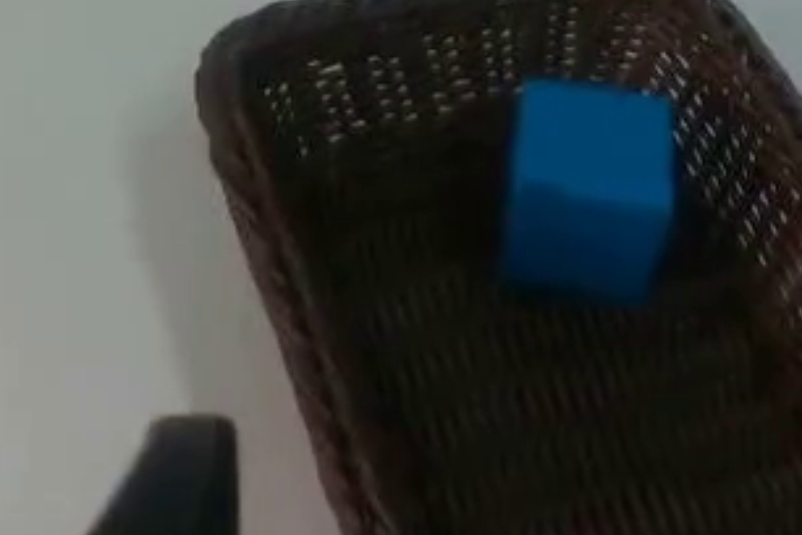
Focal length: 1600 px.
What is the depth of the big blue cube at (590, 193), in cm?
53.3
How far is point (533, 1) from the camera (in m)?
0.58
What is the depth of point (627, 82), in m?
0.60
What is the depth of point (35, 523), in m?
0.50
